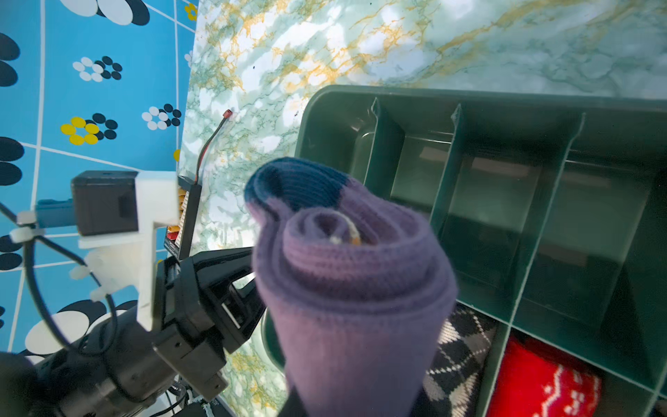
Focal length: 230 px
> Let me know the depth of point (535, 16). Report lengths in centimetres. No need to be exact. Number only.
19
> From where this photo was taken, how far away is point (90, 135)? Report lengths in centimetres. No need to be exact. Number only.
44
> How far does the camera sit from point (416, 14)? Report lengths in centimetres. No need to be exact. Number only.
24
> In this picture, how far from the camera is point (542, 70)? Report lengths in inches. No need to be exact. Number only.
7
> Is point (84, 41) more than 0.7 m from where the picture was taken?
No.
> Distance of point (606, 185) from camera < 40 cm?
Yes.
